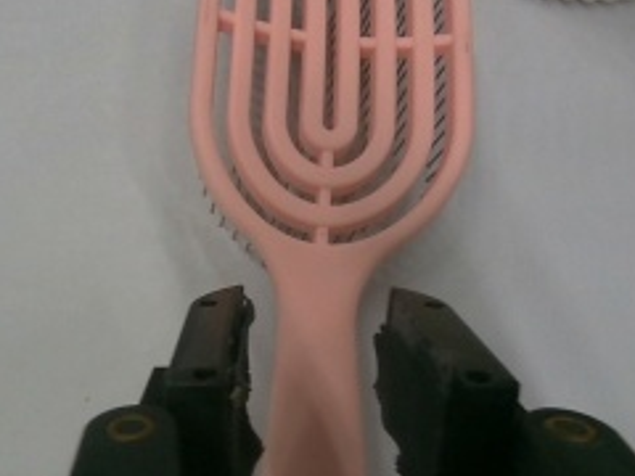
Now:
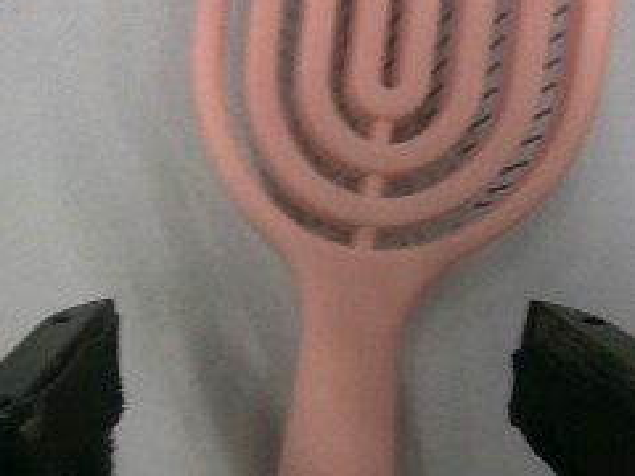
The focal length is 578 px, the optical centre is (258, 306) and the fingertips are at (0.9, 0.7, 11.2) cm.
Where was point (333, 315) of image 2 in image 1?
[303, 295]
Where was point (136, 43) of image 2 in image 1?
[144, 125]
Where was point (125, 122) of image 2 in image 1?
[138, 179]
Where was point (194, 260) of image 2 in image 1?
[191, 279]
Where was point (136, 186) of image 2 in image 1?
[148, 225]
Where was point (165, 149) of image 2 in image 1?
[168, 198]
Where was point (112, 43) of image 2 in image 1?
[127, 125]
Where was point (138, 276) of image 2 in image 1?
[151, 291]
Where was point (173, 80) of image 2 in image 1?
[172, 149]
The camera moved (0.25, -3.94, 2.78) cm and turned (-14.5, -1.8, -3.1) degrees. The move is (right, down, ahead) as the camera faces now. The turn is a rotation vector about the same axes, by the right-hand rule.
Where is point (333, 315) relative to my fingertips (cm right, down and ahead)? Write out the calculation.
Match in image 1: (303, 295)
Lens distortion: small
Without the rotation = (303, 295) rotated by (14.5, 1.8, 3.1) degrees = (328, 148)
Shift in y = 148 - 315 = -167 px
Pixels from centre = 148 - 306 = -158 px
Depth = (focal length * move down - pixels from centre * move ahead) / shift = (578 * (-3.94) - (-158) * 2.78) / (-167) = (-2277.32 - (-439.24)) / (-167) = -1838.08 / (-167) = 11.0 cm
Right of the camera = (x - centre x) * depth / focal length = (333 - 258) * 11.0 / 578 = 1.4 cm
Down from the camera = (y - centre y) * depth / focal length = (315 - 306) * 11.0 / 578 = 0.2 cm
From the fingertips = (right, down, depth) - fingertips = (1.4, 0.2, 11.0) - (0.9, 0.7, 11.2) = (0.5, -0.5, -0.2) cm
Between the fingers? yes
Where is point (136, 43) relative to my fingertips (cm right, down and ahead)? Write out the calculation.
Match in image 1: (144, 125)
Lens distortion: small
Without the rotation = (144, 125) rotated by (14.5, 1.8, 3.1) degrees = (165, -58)
Shift in y = -58 - 43 = -101 px
Pixels from centre = -58 - 306 = -364 px
Depth = (focal length * move down - pixels from centre * move ahead) / shift = (578 * (-3.94) - (-364) * 2.78) / (-101) = (-2277.32 - (-1011.92)) / (-101) = -1265.4 / (-101) = 12.5 cm
Right of the camera = (x - centre x) * depth / focal length = (136 - 258) * 12.5 / 578 = -2.6 cm
Down from the camera = (y - centre y) * depth / focal length = (43 - 306) * 12.5 / 578 = -5.7 cm
From the fingertips = (right, down, depth) - fingertips = (-2.6, -5.7, 12.5) - (0.9, 0.7, 11.2) = (-3.5, -6.4, 1.3) cm
Between the fingers? no
